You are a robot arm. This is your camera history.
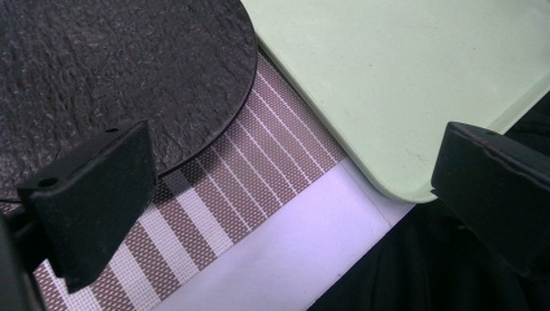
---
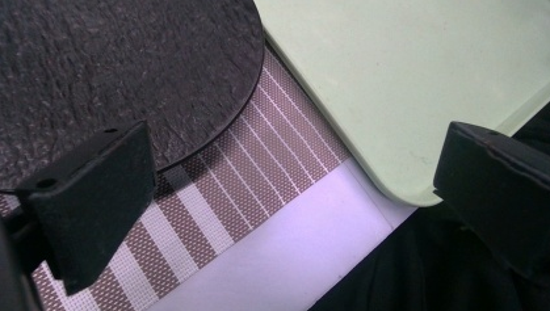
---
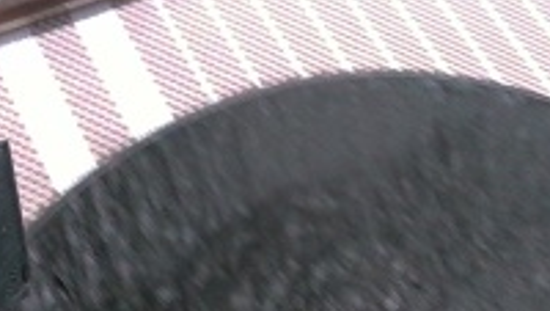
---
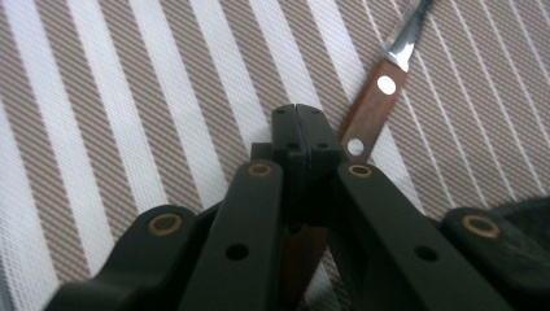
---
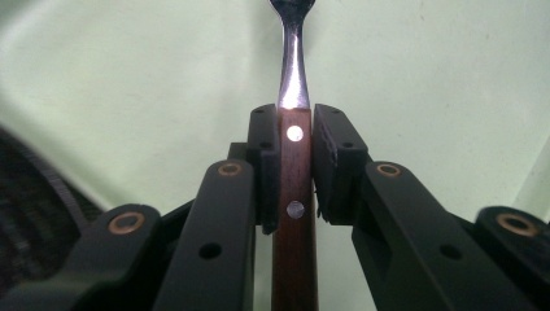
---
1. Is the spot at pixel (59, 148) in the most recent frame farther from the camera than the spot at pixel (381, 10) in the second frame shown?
nope
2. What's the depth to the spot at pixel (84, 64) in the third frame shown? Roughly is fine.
16 centimetres
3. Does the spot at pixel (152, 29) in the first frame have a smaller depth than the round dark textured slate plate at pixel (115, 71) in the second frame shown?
nope
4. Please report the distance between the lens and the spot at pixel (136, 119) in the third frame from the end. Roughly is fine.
15 centimetres
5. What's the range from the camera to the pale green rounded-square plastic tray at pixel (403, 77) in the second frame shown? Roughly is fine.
24 centimetres
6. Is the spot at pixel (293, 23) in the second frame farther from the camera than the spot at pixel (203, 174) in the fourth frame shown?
yep
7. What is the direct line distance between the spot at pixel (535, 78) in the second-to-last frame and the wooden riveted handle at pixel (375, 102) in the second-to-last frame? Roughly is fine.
7 centimetres
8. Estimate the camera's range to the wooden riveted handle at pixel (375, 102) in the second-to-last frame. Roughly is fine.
11 centimetres
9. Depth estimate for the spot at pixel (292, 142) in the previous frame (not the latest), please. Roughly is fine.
8 centimetres
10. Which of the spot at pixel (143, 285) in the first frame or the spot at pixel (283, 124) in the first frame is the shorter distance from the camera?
the spot at pixel (143, 285) in the first frame
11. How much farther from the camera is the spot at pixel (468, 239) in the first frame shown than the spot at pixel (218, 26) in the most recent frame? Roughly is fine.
5 centimetres
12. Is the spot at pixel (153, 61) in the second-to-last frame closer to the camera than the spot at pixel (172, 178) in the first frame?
yep
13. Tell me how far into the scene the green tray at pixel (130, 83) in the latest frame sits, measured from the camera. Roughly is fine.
13 centimetres
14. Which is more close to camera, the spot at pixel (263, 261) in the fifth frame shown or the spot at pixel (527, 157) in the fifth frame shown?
the spot at pixel (263, 261) in the fifth frame shown
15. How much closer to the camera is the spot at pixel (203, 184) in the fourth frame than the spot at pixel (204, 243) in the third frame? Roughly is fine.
3 centimetres
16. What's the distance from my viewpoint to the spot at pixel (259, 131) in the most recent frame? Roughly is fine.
9 centimetres
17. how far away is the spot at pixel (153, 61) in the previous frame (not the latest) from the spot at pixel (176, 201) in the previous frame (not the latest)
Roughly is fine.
5 centimetres
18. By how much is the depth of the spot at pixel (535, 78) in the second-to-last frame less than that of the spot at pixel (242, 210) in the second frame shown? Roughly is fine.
5 centimetres
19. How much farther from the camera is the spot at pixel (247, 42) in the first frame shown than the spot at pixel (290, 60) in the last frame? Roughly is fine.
8 centimetres
